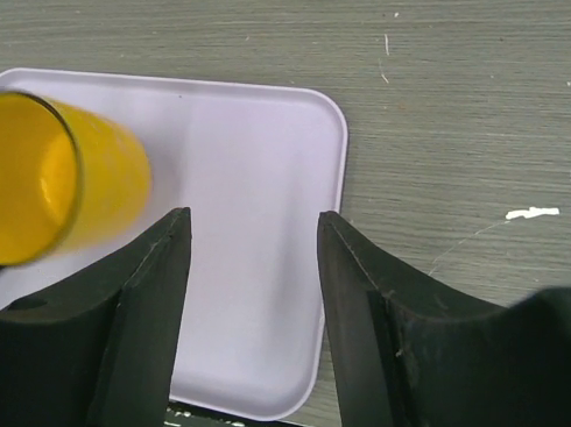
Input: Which way is the yellow cup from the fingertips, left or right, and how far? Tell me briefly.
Output: 13.6 cm left or so.
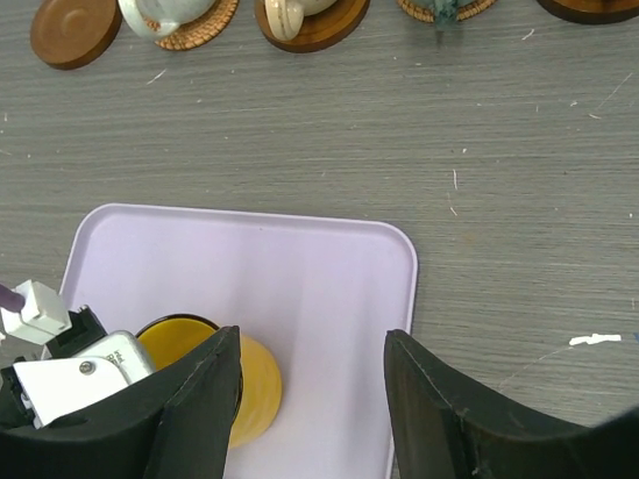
Input: Which way is the yellow cup from the fingertips, left or right, and how far? Tell me briefly.
Output: 9.5 cm left or so.
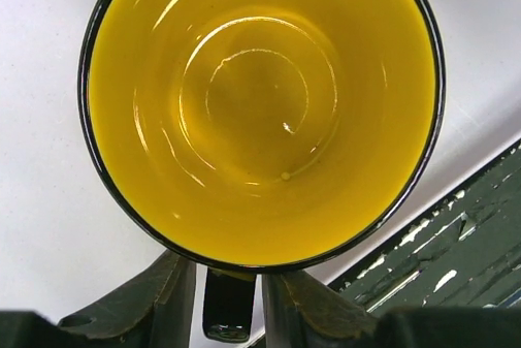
Input: Which way is the yellow cup from the fingertips, left or right, and how far? Tell me briefly.
Output: 1.2 cm right or so.
